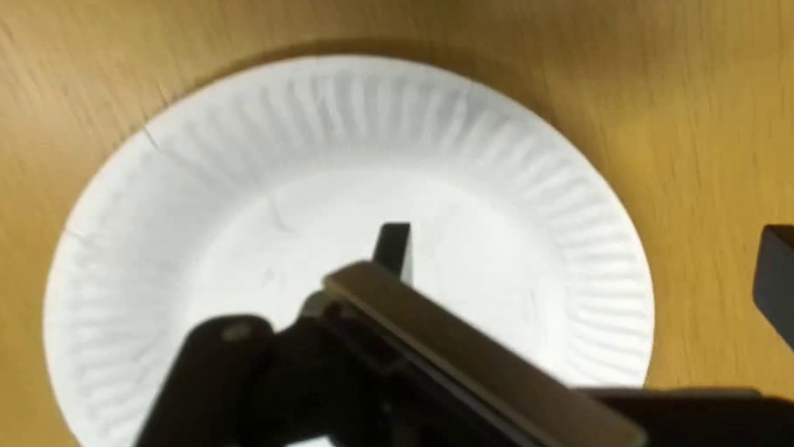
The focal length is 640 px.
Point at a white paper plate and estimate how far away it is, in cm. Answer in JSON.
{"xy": [324, 146], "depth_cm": 23.4}
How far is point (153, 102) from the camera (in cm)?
22.7
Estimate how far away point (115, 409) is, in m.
0.25
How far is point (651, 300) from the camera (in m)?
0.26
